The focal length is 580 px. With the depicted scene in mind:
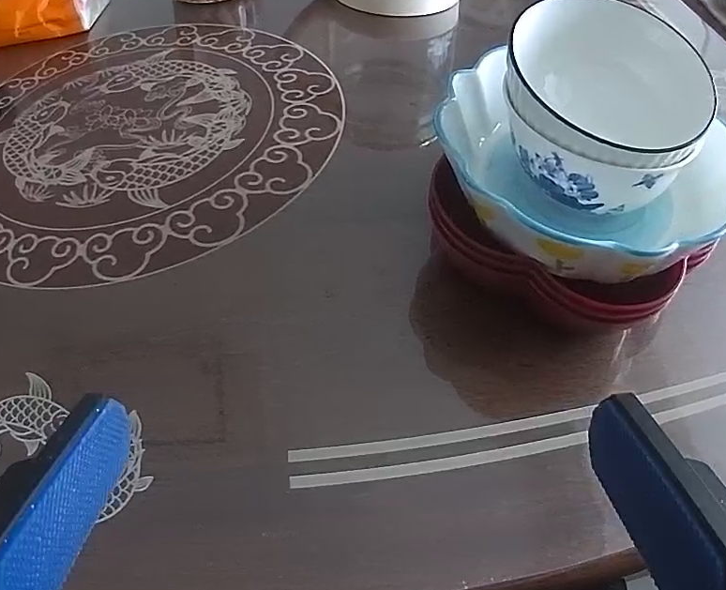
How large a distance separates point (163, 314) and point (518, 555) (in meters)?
0.222

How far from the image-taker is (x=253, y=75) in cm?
45.4

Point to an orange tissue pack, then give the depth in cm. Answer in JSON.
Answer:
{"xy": [39, 4], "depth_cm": 47.9}

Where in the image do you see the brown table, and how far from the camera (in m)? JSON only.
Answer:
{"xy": [311, 341], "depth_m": 0.303}

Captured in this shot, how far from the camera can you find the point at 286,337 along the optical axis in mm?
304

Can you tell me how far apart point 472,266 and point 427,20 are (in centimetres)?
33.9

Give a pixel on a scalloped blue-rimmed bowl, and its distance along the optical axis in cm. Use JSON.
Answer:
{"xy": [677, 210], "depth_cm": 26.4}

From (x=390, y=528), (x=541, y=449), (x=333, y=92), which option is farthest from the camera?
(x=333, y=92)

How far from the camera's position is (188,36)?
1.630 ft

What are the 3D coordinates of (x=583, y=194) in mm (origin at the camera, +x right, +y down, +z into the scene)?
(107, -47, 262)

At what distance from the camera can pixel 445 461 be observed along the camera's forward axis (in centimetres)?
26.5

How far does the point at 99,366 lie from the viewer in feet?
0.946

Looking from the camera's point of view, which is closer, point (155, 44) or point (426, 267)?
point (426, 267)

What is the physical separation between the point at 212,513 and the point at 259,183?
21.6 centimetres

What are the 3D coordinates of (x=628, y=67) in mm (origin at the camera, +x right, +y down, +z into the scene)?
(145, -120, 271)

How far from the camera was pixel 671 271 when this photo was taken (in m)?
0.266

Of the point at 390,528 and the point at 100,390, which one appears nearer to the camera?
the point at 390,528

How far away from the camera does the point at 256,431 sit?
0.272 m

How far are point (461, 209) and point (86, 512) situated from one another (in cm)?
24.1

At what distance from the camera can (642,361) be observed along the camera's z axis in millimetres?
296
